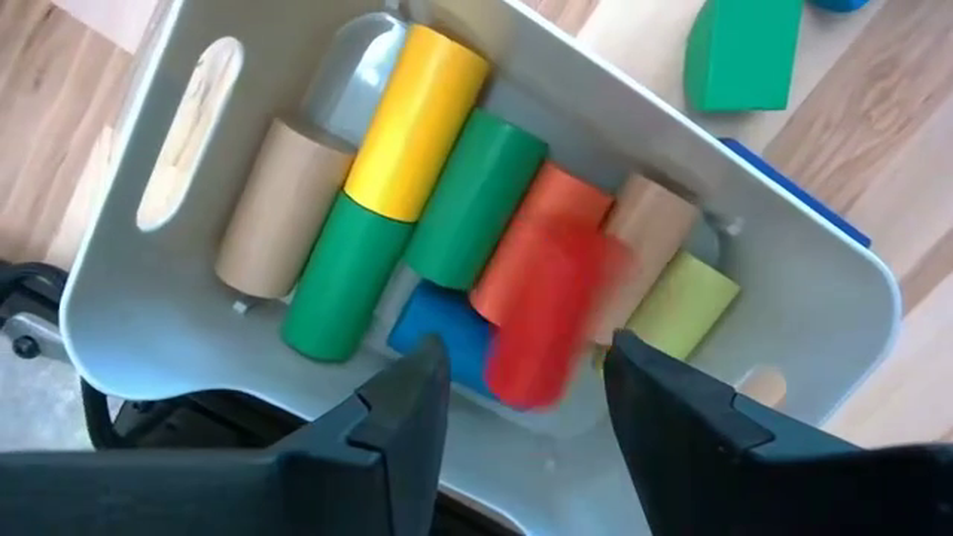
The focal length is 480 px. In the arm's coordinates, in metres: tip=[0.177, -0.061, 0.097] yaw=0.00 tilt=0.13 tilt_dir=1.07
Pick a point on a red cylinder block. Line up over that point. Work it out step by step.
Red cylinder block: at (544, 311)
Spot straight below the gripper: (499, 287)
Gap right in the image ≈ 0.014 m
Gap up in the image ≈ -0.005 m
Image right, in the arm's axes = (cos(yaw), sin(yaw)) = (cos(0.00), sin(0.00)) = (1.000, 0.000)
Image up, in the arm's axes = (-sin(yaw), cos(yaw)) = (0.000, 1.000)
Move = gap right · image right + gap up · image up = 0.014 · (1.000, 0.000) + (-0.005) · (0.000, 1.000) = (0.014, -0.005) m
New position = tip + move = (0.177, -0.061) + (0.014, -0.005) = (0.191, -0.066) m
Length of the move = √(0.014² + (-0.005)²) = 0.015 m
Lined up already (within 0.02 m)? 0.015 < 0.02, so yes
